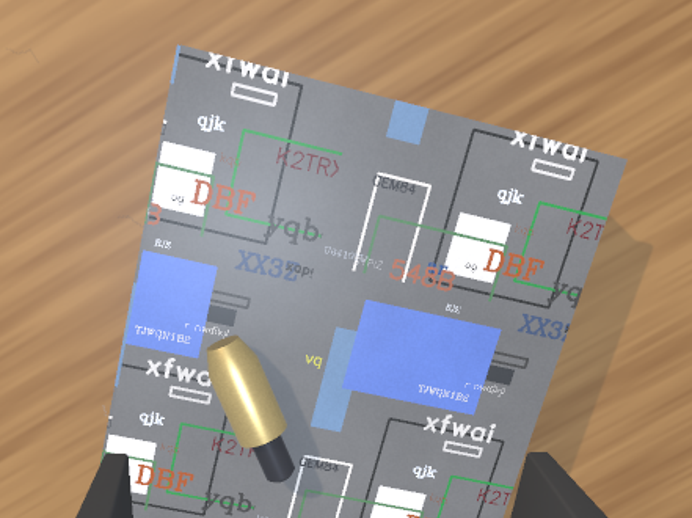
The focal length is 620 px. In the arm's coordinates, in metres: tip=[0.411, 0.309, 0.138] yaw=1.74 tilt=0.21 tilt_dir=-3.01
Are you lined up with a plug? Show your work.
Plug: at (250, 405)
Where the gripper would land: (301, 420)
Offset right in the image ≈ -0.016 m
Offset up in the image ≈ 0.009 m
Image right, in the arm's axes = (cos(yaw), sin(yaw)) = (cos(1.74), sin(1.74)) = (-0.168, 0.986)
Image up, in the arm's axes = (-sin(yaw), cos(yaw)) = (-0.986, -0.168)
Move = offset right × image right + offset up × image up = -0.016 × (-0.168, 0.986) + 0.009 × (-0.986, -0.168) = (-0.006, -0.017) m
Goal = tip + move = (0.411, 0.309) + (-0.006, -0.017) = (0.405, 0.292) m
Length of the move = √((-0.006)² + (-0.017)²) = 0.018 m
Lined up (within 0.02 m)? 0.018 < 0.02, so yes
